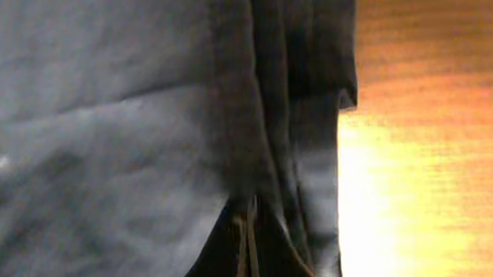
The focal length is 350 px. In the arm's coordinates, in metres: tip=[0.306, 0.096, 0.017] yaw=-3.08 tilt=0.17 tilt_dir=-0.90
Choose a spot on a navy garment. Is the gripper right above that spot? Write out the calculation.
Navy garment: at (101, 78)
Spot straight below the gripper: (249, 187)
Gap right in the picture ≈ -0.047 m
Gap up in the picture ≈ 0.034 m
Picture right, in the arm's axes = (cos(yaw), sin(yaw)) = (cos(-3.08), sin(-3.08)) = (-0.998, -0.062)
Picture up, in the arm's axes = (-sin(yaw), cos(yaw)) = (0.062, -0.998)
Move = gap right × picture right + gap up × picture up = -0.047 × (-0.998, -0.062) + 0.034 × (0.062, -0.998) = (0.049, -0.031) m
Target = tip + move = (0.306, 0.096) + (0.049, -0.031) = (0.355, 0.065) m
Length of the move = √(0.049² + (-0.031)²) = 0.058 m
Lined up (within 0.02 m)? 0.058 ≥ 0.02, so no
